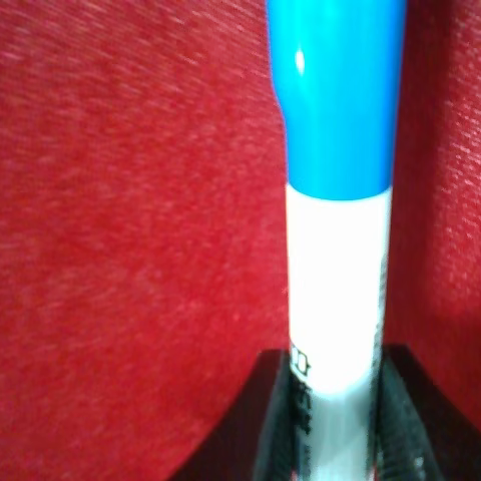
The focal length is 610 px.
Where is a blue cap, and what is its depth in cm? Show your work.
Location: (337, 49)
Edges: (279, 100), (397, 100)
Size in the image = 397 - 279 = 118 px
Real size: about 1.6 cm
Depth = focal length * real size / size in the image = 610 * 1.6 / 118 = 8.3 cm
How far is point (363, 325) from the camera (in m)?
0.095
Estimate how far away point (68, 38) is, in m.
0.112
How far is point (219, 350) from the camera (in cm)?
14.8
